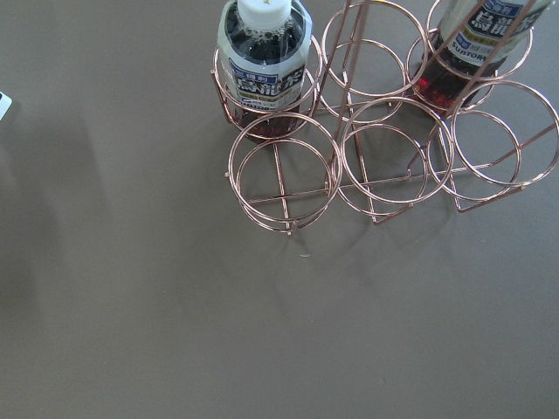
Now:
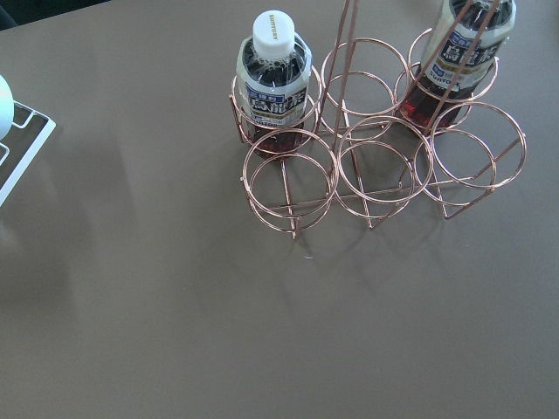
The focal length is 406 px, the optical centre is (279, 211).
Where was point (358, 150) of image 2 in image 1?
[362, 133]
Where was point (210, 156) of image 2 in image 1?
[193, 139]
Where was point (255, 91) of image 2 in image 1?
[241, 69]
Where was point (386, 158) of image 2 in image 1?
[393, 141]
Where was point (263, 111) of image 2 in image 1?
[252, 92]
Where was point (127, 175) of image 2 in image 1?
[96, 161]
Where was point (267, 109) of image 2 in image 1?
[257, 91]
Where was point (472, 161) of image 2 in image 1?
[492, 146]
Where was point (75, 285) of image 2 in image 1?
[41, 288]
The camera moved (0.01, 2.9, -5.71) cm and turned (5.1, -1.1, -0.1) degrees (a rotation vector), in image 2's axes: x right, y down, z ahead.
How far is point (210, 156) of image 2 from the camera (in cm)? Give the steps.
In image 1: (193, 139)
Lens distortion: small
Corrected for the turn = (193, 139) rotated by (-5.1, 1.1, 0.1) degrees = (202, 176)
Shift in y = 176 - 156 = 20 px
Pixels from centre = 176 - 211 = -35 px
Depth = (focal length * move down - pixels from centre * move ahead) / shift = (406 * 2.9 - (-35) * (-5.71)) / 20 = (1177.4 - 199.85) / 20 = 977.55 / 20 = 48.9 cm
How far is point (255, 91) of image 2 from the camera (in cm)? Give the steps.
In image 1: (241, 69)
Lens distortion: small
Corrected for the turn = (241, 69) rotated by (-5.1, 1.1, 0.1) degrees = (250, 109)
Shift in y = 109 - 91 = 18 px
Pixels from centre = 109 - 211 = -102 px
Depth = (focal length * move down - pixels from centre * move ahead) / shift = (406 * 2.9 - (-102) * (-5.71)) / 18 = (1177.4 - 582.42) / 18 = 594.98 / 18 = 33.1 cm
